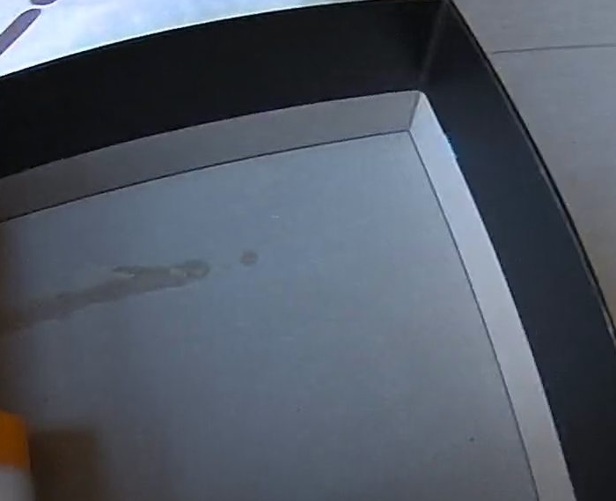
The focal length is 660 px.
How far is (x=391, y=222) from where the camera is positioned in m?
0.227

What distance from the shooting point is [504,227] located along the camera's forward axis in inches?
7.35

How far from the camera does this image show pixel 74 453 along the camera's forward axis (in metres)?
0.186

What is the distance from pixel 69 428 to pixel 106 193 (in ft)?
0.274

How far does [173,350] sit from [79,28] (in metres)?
0.159

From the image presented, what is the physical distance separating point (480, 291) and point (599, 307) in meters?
0.070

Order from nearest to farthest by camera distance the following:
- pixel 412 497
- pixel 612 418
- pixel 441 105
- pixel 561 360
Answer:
1. pixel 612 418
2. pixel 561 360
3. pixel 412 497
4. pixel 441 105

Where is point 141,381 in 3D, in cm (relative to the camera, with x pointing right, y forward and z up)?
(-5.2, 19.7, -4.0)

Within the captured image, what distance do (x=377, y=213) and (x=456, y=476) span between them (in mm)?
92

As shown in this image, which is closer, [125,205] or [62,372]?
[62,372]

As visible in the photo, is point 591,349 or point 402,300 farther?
point 402,300

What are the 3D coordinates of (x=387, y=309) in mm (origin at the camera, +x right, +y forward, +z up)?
(26, 213, -19)

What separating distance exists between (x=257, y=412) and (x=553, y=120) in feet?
1.263

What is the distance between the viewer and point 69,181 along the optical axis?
21.4 cm

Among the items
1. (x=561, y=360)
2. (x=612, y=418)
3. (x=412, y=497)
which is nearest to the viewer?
(x=612, y=418)

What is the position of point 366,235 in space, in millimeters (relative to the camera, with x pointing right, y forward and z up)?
(20, 224, 5)

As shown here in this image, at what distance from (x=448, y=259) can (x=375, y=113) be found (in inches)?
2.26

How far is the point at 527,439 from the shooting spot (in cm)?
19.2

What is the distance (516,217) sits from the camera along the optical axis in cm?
17.7

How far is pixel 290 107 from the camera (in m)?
0.219

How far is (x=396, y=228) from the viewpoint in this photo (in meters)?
0.226

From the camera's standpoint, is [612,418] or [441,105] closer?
[612,418]

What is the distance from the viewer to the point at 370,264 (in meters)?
0.220
